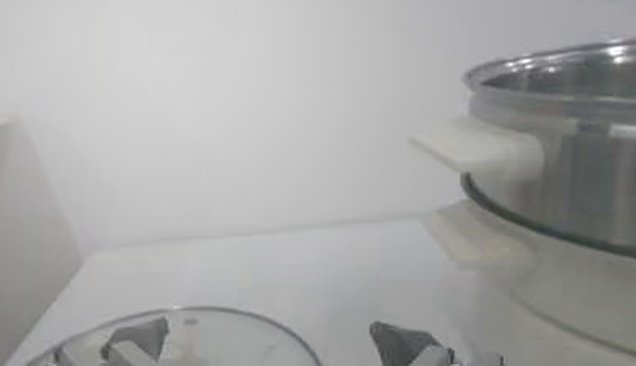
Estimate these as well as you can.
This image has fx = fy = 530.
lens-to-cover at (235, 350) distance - 18.2 inches
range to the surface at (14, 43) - 25.2 inches
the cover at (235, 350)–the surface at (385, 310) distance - 5.9 inches
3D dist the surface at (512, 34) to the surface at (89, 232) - 23.8 inches
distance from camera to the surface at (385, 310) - 20.4 inches
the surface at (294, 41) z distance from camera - 25.9 inches
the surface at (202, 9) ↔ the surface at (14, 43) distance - 9.8 inches
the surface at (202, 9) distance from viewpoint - 25.3 inches
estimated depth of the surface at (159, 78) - 26.1 inches
